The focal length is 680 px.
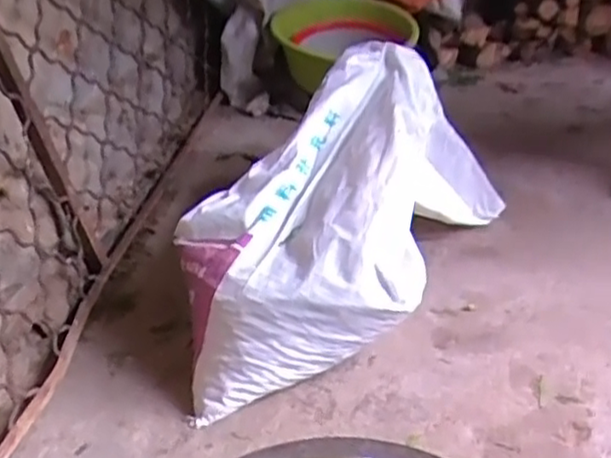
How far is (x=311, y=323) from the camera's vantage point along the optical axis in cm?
100.9

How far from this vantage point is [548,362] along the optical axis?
1.053m

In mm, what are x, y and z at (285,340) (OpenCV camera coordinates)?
(-30, 167, 1016)

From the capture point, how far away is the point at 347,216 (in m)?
1.040

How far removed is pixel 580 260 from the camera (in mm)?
1306

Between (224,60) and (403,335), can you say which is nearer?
(403,335)

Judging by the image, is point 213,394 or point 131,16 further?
point 131,16

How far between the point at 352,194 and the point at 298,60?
0.968 m

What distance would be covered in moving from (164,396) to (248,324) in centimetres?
19.4

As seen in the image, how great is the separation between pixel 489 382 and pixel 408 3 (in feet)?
4.898

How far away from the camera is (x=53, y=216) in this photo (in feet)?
4.168

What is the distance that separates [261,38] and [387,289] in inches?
50.15

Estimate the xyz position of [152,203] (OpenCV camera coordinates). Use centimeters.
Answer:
(-34.3, -5.6, 153.8)

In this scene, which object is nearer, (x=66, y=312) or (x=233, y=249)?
(x=233, y=249)

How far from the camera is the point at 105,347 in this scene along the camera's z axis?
1191mm

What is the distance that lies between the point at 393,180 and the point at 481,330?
0.963 ft

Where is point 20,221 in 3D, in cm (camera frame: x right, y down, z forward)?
(-49.6, -1.3, 120.1)

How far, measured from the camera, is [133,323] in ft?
4.176

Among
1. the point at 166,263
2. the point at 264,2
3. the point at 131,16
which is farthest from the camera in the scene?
the point at 264,2

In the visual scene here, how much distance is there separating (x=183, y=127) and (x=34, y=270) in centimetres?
76.7

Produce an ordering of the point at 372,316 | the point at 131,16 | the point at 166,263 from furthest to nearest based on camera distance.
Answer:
the point at 131,16, the point at 166,263, the point at 372,316

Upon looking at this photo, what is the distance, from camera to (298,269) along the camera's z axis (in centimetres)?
105.0

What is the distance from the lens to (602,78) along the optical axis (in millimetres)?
2106
